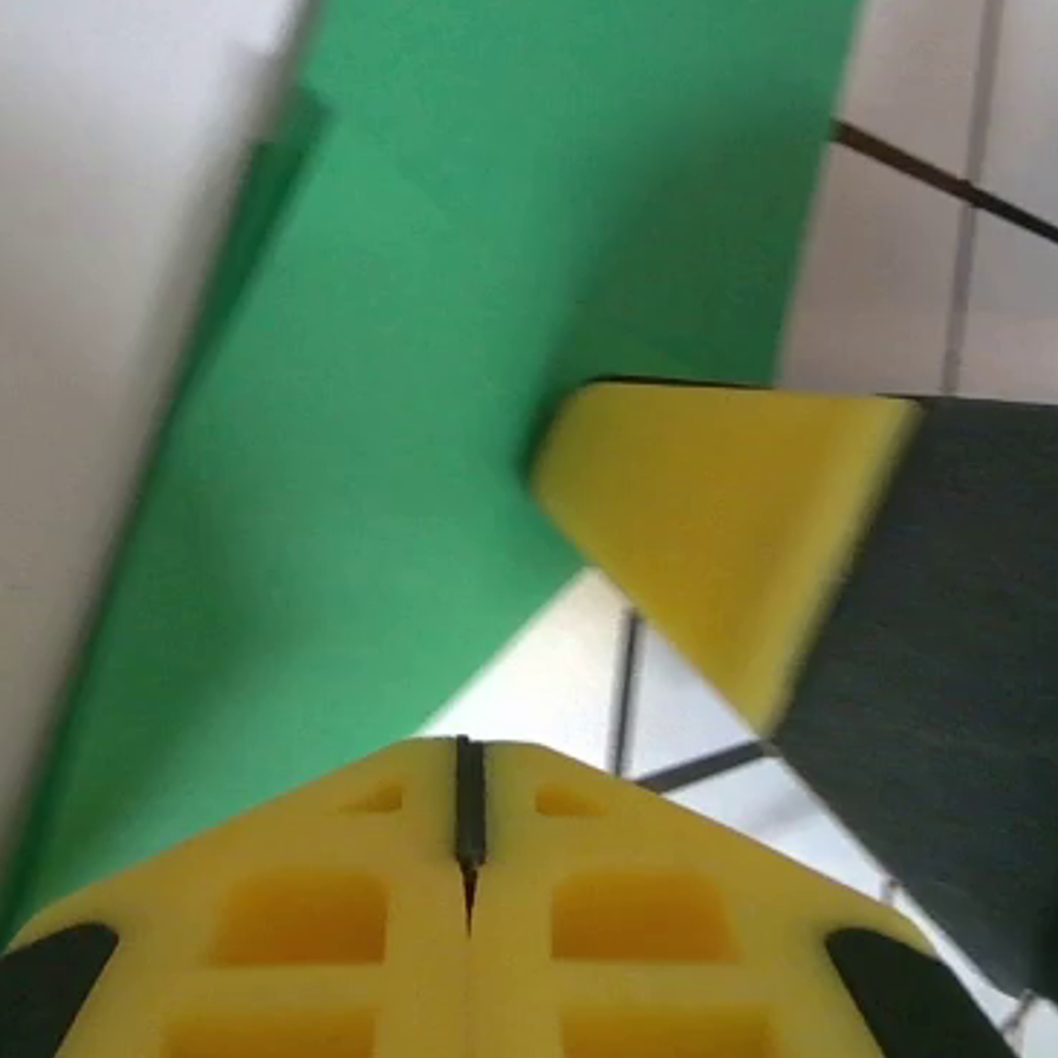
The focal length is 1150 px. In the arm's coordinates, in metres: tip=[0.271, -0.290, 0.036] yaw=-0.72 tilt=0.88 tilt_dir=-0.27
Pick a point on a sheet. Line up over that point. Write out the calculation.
Sheet: at (518, 206)
Going straight down, the gripper lands at: (276, 714)
Error right in the picture ≈ 0.033 m
Error up in the picture ≈ 0.049 m
Picture right, in the arm's axes = (cos(yaw), sin(yaw)) = (cos(-0.72), sin(-0.72)) = (0.752, -0.659)
Picture up, in the arm's axes = (-sin(yaw), cos(yaw)) = (0.659, 0.752)
Move = error right × picture right + error up × picture up = 0.033 × (0.752, -0.659) + 0.049 × (0.659, 0.752) = (0.057, 0.015) m
Target = tip + move = (0.271, -0.290) + (0.057, 0.015) = (0.328, -0.275) m
Length of the move = √(0.057² + 0.015²) = 0.059 m
Lined up before the move (within 0.02 m)? 0.059 ≥ 0.02, so no
